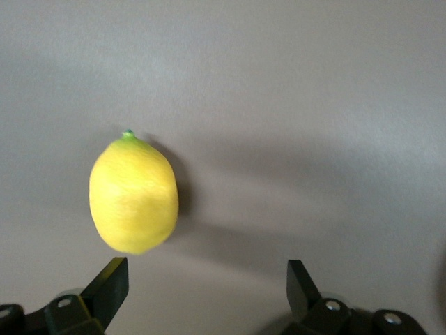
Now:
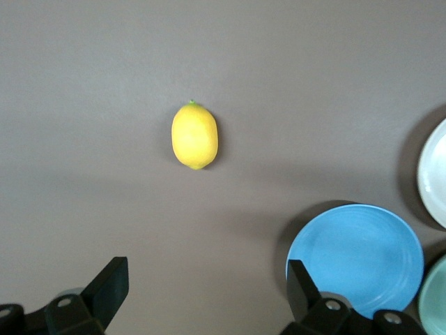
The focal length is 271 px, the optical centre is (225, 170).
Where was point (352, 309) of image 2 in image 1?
on the gripper
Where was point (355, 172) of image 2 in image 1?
[376, 269]
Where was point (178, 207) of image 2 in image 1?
hidden
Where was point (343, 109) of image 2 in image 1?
[372, 169]
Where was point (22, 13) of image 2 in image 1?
out of view
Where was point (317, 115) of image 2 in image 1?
[329, 175]
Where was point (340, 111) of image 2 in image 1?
[367, 172]
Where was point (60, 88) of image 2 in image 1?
out of view
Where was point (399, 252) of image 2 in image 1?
out of view
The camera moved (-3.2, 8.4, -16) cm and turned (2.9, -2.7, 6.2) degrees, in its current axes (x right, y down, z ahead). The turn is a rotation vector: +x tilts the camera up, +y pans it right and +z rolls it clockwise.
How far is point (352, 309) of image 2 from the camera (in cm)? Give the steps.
In image 1: it moves with the camera, so can't triangulate
Depth ≈ 10.8 cm
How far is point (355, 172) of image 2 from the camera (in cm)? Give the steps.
In image 1: (376, 269)
Lens distortion: small
Corrected for the turn = (376, 269) rotated by (-2.9, 2.7, -6.2) degrees = (407, 269)
Shift in y = 269 − 172 = 97 px
Pixels from centre = 269 − 170 = 99 px
Depth = (focal length × move down − pixels from centre × move ahead) ÷ shift = (271 × 8.4 − 99 × (-16)) ÷ 97 = (2276.4 − (-1584)) ÷ 97 = 3860.4 ÷ 97 = 39.8 cm
